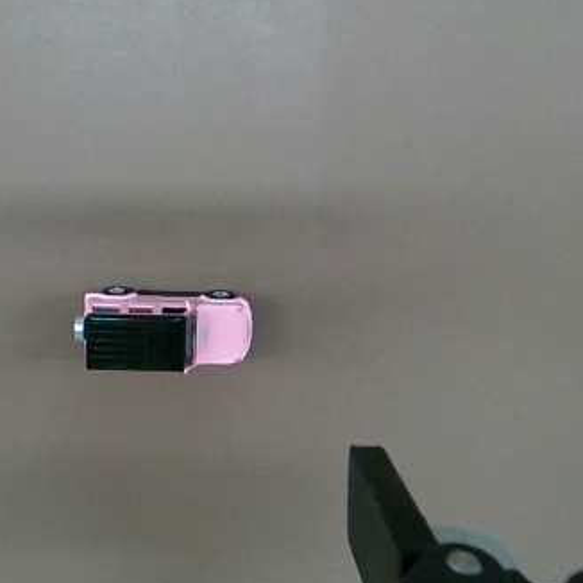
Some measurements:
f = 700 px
Prompt: What forward advance puts the fingertips level with the toy at (165, 329)?
Response: 0.318 metres

Prompt: Is the robot's tool lined up with the toy at (165, 329), allowing 0.04 metres of error? (yes/no)
Response: no

